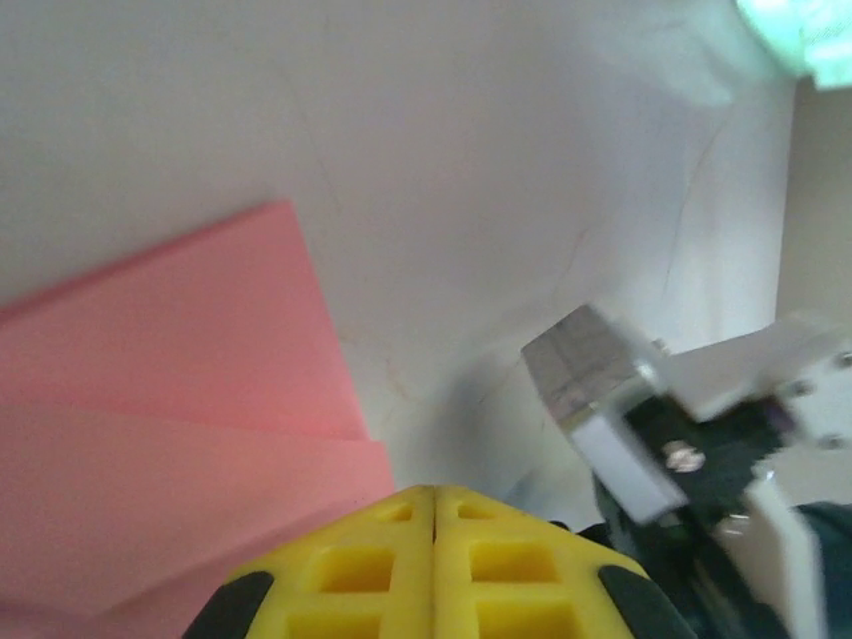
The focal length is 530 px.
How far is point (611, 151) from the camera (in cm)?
21.7
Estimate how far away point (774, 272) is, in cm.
49.6
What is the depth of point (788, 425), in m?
0.099
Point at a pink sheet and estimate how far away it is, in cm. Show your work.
Pixel: (208, 329)
Opposite edges: (66, 405), (328, 317)
Apparent span = √((328 − 66)² + (405 − 317)²) = 276 px
True span ≈ 5.3 cm
Distance from the camera = focal length × true span / apparent span = 530 × 5.3 / 276 = 10.2 cm
